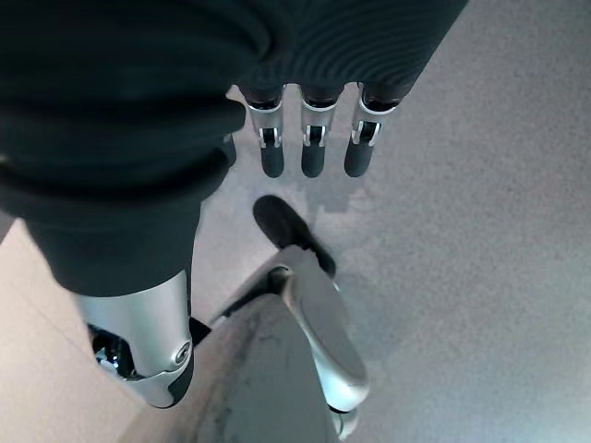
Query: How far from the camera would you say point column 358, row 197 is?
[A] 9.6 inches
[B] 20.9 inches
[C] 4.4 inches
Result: B
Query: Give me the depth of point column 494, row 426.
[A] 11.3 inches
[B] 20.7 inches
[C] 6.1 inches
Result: B
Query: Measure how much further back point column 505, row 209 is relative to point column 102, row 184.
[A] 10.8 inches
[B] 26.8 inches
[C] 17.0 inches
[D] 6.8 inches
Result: C
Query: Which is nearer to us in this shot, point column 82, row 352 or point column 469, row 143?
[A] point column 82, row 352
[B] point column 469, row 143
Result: B
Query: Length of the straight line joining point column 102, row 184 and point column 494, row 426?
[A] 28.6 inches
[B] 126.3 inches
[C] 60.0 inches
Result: A
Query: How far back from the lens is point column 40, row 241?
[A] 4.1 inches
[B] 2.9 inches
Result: B
